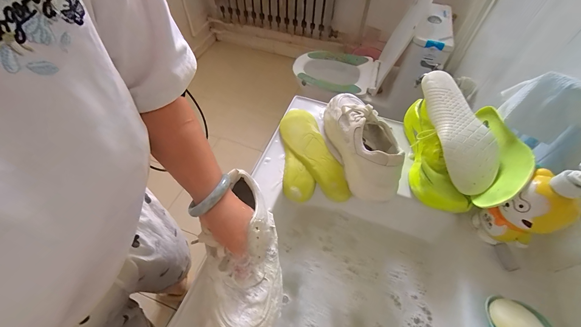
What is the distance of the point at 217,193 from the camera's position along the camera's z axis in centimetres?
32.7

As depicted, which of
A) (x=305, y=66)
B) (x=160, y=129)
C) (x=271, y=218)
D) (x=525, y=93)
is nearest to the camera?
(x=160, y=129)

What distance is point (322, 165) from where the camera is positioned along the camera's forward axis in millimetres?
505

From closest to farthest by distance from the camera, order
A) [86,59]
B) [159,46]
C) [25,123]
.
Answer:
1. [25,123]
2. [86,59]
3. [159,46]

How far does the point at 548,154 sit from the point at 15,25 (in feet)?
2.28

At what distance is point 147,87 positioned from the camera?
0.28 metres

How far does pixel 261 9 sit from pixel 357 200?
5.604 feet

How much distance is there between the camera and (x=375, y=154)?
0.41 metres

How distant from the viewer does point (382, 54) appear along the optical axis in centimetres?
138.5

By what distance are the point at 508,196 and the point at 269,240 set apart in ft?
1.12

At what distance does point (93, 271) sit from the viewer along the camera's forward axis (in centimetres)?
25.9

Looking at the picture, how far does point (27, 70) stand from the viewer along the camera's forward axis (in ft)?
0.49

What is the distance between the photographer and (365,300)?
445 millimetres

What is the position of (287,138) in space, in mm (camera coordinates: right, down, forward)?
(-7, -53, 545)

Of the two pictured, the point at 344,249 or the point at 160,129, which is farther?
the point at 344,249

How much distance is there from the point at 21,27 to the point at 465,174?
51.5 centimetres

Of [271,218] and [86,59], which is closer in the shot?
[86,59]

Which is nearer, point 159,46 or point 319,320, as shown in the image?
point 159,46

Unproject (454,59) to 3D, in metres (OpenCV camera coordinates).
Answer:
(0.658, -0.417, 1.028)

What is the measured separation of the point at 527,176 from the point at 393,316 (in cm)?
29.7

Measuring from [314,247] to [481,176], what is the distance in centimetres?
30.4

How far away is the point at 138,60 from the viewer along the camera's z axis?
10.49 inches

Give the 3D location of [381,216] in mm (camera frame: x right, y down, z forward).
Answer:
(191, 110, 535)
